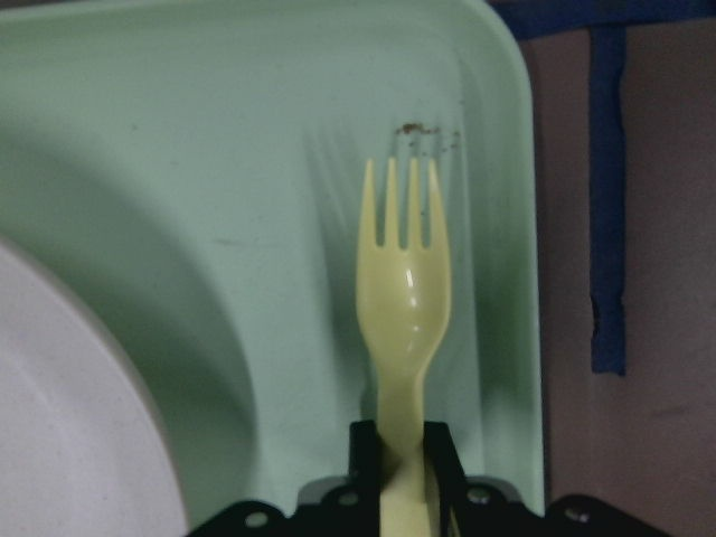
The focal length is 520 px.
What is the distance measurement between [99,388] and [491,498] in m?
0.11

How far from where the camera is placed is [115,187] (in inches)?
5.65

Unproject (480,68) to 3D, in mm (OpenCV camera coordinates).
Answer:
(32, -53, 136)

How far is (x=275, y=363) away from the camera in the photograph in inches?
6.10

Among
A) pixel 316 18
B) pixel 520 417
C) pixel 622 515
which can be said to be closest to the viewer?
pixel 622 515

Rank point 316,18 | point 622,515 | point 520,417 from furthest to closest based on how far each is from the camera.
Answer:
1. point 520,417
2. point 316,18
3. point 622,515

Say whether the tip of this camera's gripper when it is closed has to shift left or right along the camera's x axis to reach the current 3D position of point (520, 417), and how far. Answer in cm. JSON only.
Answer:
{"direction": "right", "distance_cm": 3.6}

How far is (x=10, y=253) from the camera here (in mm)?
130

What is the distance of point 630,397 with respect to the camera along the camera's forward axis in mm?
159

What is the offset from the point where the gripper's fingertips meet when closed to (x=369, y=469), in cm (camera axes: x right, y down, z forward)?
(-1.0, -0.8, -3.1)

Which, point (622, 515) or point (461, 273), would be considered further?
point (461, 273)

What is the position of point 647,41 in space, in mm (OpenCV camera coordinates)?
(77, -61, 138)

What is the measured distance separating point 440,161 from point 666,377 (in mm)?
96

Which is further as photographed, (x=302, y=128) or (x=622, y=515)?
(x=302, y=128)

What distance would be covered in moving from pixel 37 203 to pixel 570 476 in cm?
17.8

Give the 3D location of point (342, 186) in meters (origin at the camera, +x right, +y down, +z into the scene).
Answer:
(-0.005, -0.023, 0.145)

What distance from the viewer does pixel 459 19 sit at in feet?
0.43

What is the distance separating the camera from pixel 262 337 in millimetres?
153

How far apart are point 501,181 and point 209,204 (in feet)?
0.27

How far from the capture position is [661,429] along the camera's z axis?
16.1 cm

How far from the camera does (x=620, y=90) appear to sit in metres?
0.14

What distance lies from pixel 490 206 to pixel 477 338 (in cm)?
3.9

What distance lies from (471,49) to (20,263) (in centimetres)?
12.7

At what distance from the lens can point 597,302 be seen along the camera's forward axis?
0.504ft

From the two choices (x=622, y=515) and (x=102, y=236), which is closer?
(x=622, y=515)

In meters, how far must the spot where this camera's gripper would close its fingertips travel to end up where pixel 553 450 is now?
0.05

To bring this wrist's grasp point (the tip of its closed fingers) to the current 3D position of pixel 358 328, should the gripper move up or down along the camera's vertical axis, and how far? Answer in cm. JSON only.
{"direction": "up", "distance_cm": 4.1}
